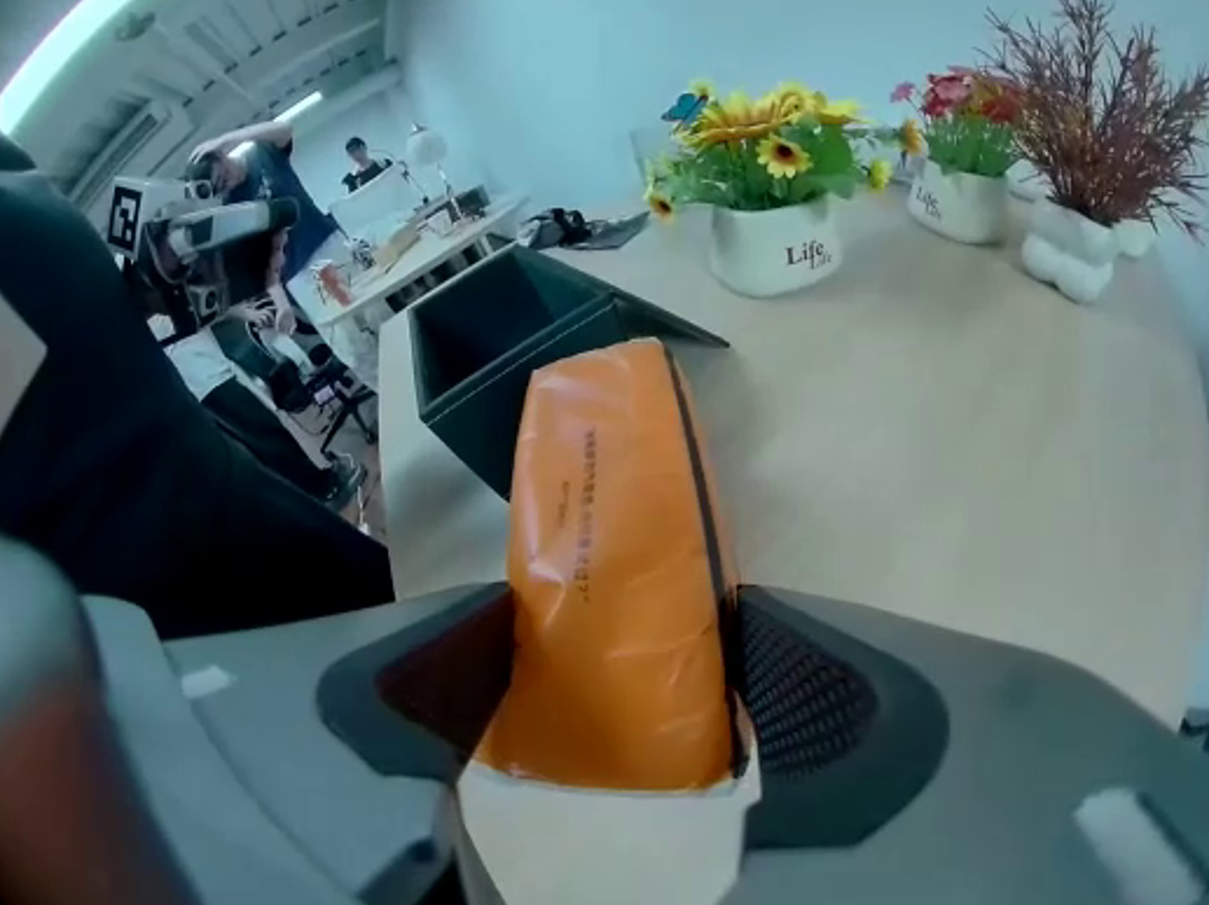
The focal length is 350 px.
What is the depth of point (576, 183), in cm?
161.8
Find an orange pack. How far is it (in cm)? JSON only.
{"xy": [618, 562], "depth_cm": 8.0}
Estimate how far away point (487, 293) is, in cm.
32.1
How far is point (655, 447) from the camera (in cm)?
9.9
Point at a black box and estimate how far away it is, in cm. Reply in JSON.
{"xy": [520, 312], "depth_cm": 33.8}
